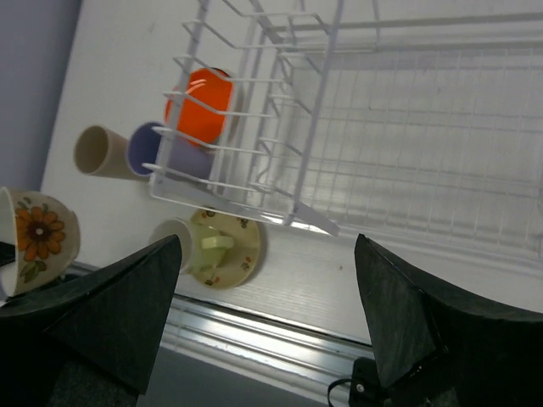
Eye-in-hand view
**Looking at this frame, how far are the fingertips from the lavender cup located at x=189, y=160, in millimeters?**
425

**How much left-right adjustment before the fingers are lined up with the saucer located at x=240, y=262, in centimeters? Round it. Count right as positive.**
-6

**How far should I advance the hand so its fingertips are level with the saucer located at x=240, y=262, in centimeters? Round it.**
20

